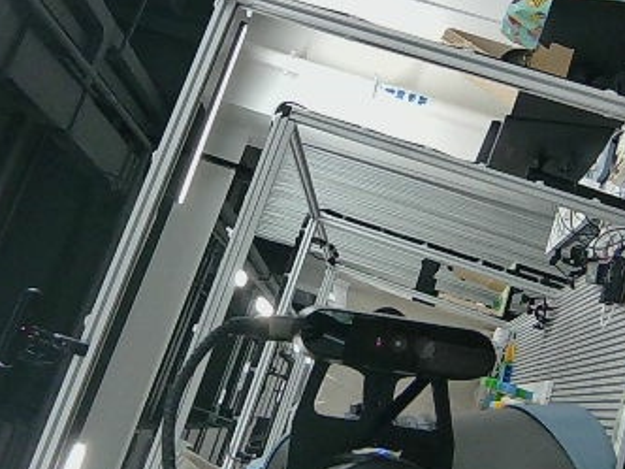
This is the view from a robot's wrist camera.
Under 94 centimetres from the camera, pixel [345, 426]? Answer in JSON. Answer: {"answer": true}
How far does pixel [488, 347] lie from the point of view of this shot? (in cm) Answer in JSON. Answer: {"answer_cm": 38.9}
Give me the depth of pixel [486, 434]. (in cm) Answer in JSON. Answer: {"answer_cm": 45.2}
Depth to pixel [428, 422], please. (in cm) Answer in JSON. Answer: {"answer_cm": 41.2}
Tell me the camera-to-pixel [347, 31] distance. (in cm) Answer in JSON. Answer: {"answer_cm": 141.9}
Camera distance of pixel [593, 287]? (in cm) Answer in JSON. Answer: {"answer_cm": 243.7}
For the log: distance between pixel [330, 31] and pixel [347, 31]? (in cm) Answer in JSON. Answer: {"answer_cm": 2.9}
